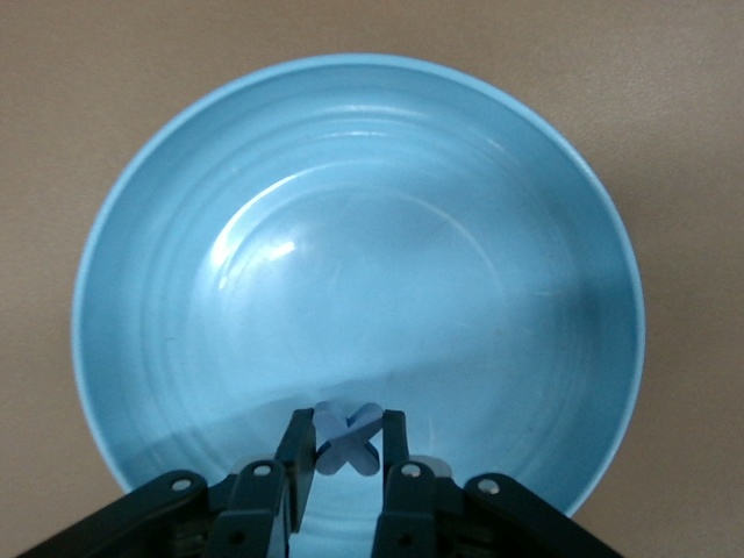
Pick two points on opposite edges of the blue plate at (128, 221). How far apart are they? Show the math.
Real size ≈ 19.1 cm
Edge pixels: (81, 262), (642, 295)
Size in the image = sqrt((642 - 81)^2 + (295 - 262)^2) = 562 px
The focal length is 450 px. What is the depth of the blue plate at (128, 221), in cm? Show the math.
Distance = focal length * real size / size in the image = 450 * 19.1 / 562 = 15.3 cm
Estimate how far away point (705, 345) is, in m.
0.186
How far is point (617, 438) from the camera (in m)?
0.161
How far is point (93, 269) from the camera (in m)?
0.152
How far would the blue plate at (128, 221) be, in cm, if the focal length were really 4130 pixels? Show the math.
Distance = focal length * real size / size in the image = 4130 * 19.1 / 562 = 140.4 cm
